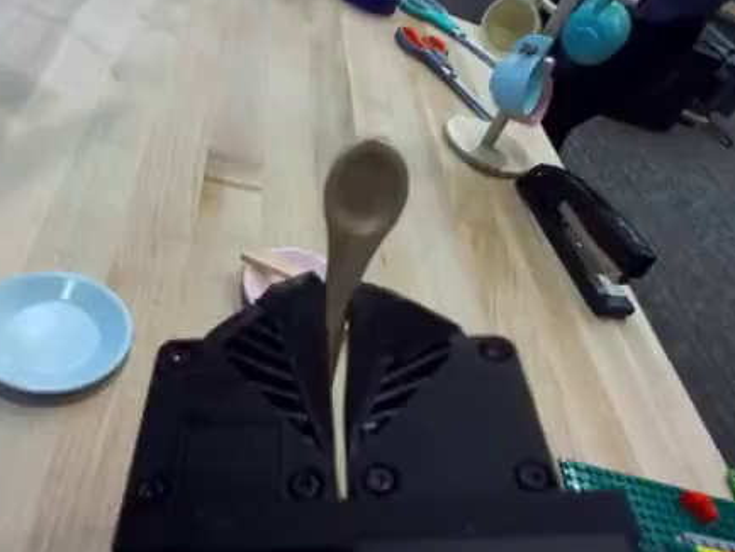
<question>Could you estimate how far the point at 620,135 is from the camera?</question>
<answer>about 3.327 m</answer>
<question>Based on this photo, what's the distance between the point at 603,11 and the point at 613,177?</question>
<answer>about 2.436 m</answer>
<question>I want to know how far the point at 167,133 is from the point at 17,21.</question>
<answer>about 0.184 m</answer>
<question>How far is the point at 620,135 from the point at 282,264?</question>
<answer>about 3.299 m</answer>
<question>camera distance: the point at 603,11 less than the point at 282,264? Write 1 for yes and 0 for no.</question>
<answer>0</answer>
